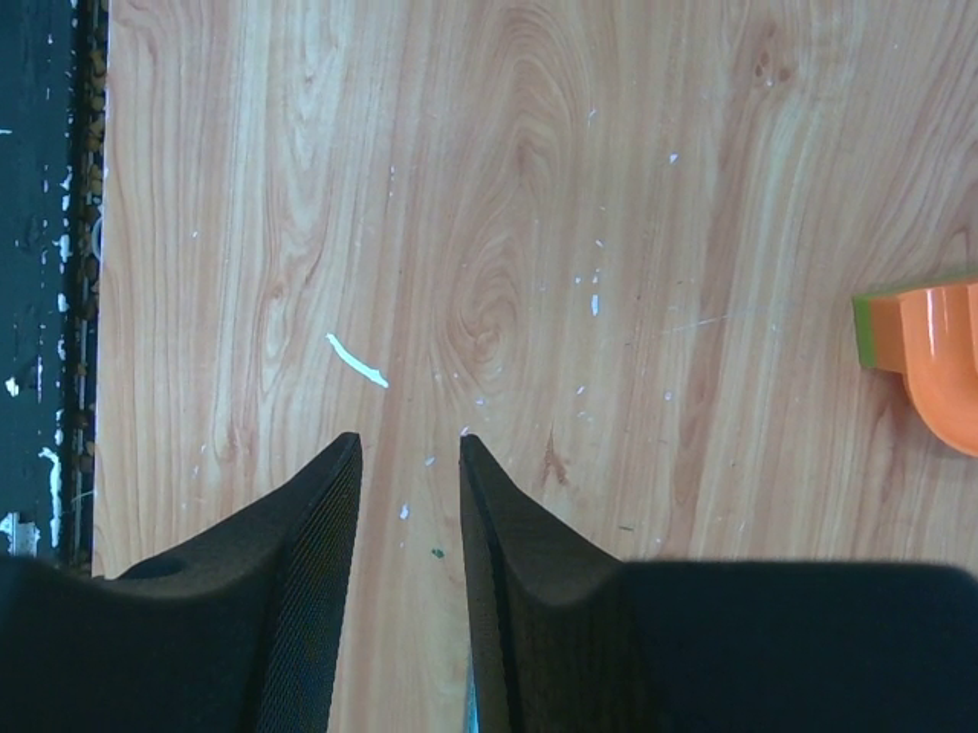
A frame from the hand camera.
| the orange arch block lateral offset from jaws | Right: 0.22 m. |
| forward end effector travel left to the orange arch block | 0.11 m. |
